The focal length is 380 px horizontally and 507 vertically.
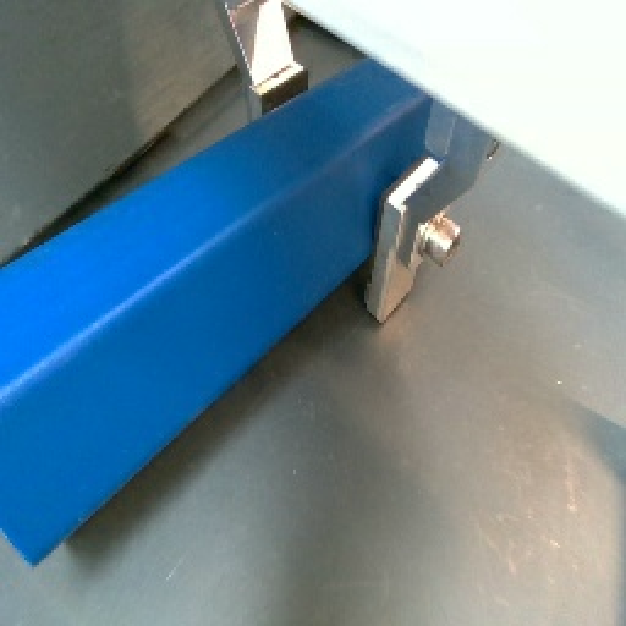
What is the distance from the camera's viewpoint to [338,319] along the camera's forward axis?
137mm

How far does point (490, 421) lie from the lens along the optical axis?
120mm

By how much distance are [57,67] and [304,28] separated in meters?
0.16

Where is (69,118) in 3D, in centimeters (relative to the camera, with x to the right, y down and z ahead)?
(-9.3, -5.9, 15.0)

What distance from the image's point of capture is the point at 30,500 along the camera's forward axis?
0.273 ft

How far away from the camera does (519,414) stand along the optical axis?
0.12 meters

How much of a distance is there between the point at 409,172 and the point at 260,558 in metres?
0.10

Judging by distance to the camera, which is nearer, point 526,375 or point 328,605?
point 328,605

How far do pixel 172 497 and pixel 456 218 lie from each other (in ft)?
0.45

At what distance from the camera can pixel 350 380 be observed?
0.12m

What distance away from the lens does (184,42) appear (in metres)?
0.19

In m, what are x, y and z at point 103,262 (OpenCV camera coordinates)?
(-0.048, -0.009, 0.091)

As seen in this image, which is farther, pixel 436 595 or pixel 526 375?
pixel 526 375

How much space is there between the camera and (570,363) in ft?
0.43

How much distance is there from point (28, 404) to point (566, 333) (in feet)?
0.53

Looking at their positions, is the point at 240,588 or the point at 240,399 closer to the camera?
the point at 240,588

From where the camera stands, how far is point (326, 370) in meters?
0.13

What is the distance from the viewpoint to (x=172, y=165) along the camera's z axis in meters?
0.17

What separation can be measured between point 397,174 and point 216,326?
0.258 ft

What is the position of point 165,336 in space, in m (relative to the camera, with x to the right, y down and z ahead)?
(-0.034, 0.004, 0.094)

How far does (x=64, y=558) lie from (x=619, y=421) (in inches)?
6.51
